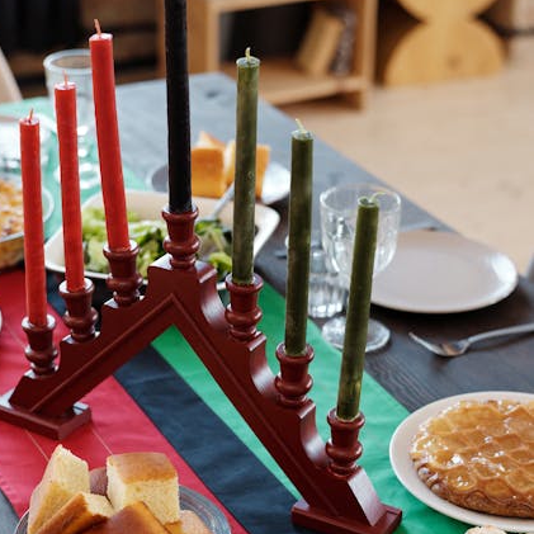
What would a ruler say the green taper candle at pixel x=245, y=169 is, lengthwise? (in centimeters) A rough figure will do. Best guess, 20 centimeters.
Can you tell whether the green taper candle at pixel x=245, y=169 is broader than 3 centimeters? no
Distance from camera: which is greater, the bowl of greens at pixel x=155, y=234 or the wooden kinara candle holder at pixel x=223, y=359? Probably the bowl of greens.
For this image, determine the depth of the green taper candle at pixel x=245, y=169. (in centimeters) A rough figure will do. Around 171 centimeters.
